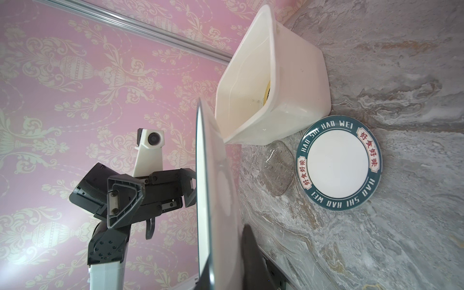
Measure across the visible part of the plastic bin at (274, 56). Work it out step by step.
Physical size ≈ 30.2 cm
Opposite edges: (228, 64), (323, 117)
Apparent size = √((323 - 228)² + (117 - 64)²) = 109 px
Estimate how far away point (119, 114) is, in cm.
64.8
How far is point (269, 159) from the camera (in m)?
0.551
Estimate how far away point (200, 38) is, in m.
0.725
